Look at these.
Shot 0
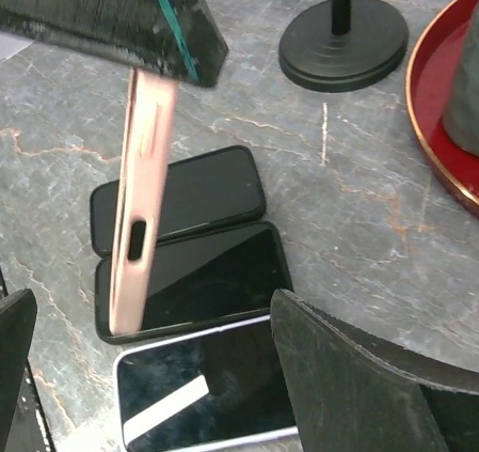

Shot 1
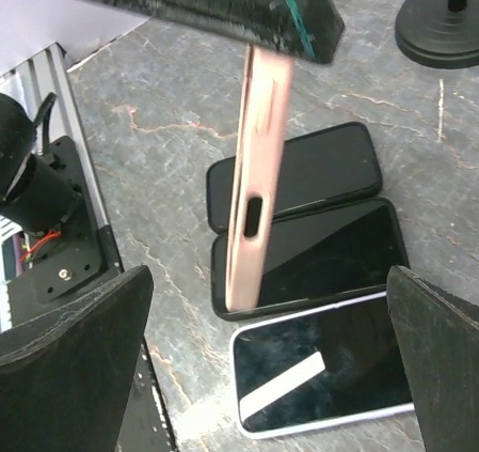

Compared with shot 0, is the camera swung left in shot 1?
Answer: Yes.
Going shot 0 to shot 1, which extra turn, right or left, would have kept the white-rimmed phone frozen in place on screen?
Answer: Right.
